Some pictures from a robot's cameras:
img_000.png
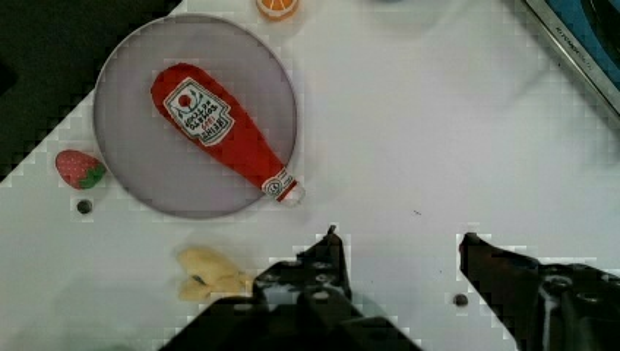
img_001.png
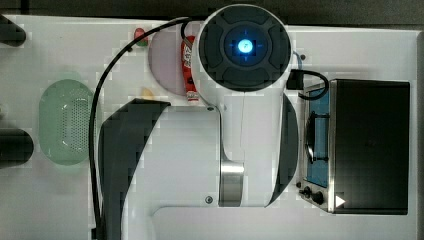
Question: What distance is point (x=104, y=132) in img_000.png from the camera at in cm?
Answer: 52.7 cm

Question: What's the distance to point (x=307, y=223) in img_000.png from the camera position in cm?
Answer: 56.5 cm

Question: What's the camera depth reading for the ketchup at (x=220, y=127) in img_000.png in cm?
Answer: 52.0 cm

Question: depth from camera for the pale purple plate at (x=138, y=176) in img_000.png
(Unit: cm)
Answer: 54.1 cm

